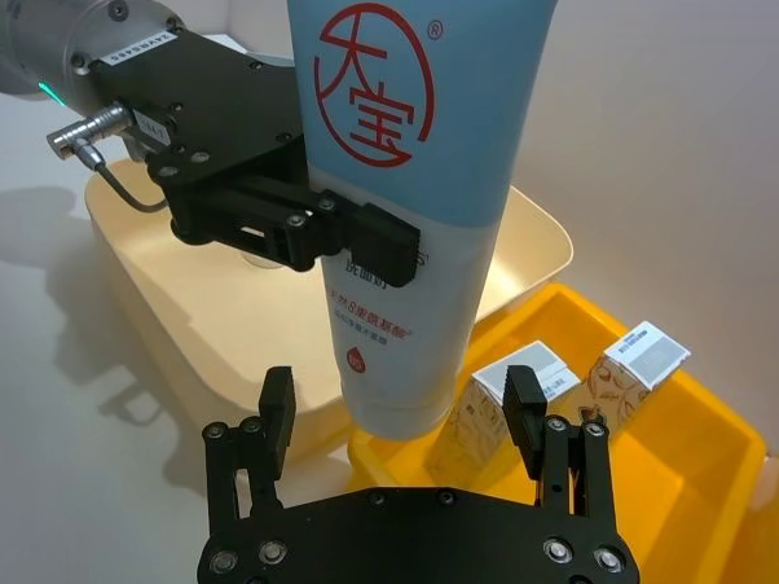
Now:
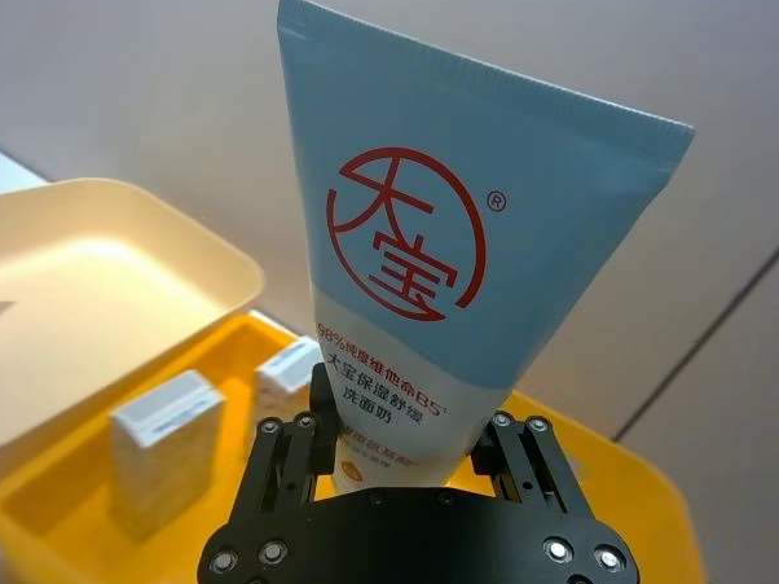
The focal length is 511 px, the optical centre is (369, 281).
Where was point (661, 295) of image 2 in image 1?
out of view
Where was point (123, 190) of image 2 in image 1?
hidden
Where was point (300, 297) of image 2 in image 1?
[599, 271]
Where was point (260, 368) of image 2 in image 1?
[607, 352]
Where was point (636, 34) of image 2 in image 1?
out of view
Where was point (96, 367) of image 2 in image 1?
hidden
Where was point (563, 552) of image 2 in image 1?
on the gripper
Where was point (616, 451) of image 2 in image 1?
out of view
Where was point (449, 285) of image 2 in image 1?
moved
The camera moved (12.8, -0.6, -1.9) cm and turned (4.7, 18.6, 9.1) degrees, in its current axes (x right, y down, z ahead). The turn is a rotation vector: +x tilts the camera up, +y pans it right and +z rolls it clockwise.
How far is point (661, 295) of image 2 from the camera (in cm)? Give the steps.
Match in image 1: out of view, so can't triangulate
Depth by eye ≈ 39.9 cm
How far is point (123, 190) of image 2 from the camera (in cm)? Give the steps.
Match in image 1: hidden, so can't triangulate
Depth by eye ≈ 55.2 cm
